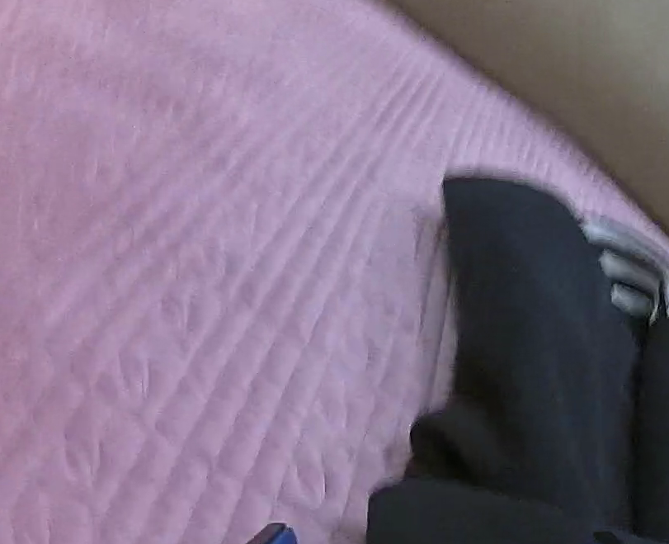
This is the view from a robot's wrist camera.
* **point x=280, y=21 distance from viewpoint:** 41 centimeters.
* **point x=124, y=118 distance to camera:** 25 centimeters.
* **farther one between point x=523, y=366 and point x=29, y=399:** Point x=523, y=366.
* **point x=503, y=470 camera distance:** 18 centimeters.
* **point x=73, y=333 compared to point x=16, y=85, nearer:** Point x=73, y=333.
* **point x=503, y=470 to point x=523, y=366 straight line:** 4 centimeters.
